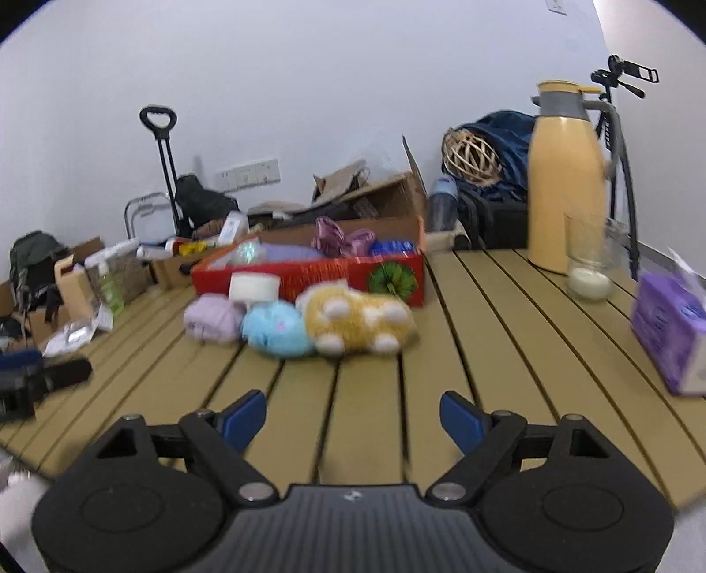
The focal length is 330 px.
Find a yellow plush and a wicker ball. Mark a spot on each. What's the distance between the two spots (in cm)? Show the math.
Yellow plush: pixel (344, 321), depth ≈ 29.0 cm
Wicker ball: pixel (471, 160), depth ≈ 84.9 cm
Difference in the image plane ≈ 59.2 cm
Depth difference = 84.9 − 29.0 = 55.9 cm
Distance = √(difference in the image plane² + depth difference²) = √(59.2² + 55.9²) = 81.4 cm
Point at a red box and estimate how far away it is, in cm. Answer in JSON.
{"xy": [361, 271], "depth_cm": 38.0}
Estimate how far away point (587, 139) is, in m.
0.34
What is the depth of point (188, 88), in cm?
91.6
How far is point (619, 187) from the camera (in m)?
0.93
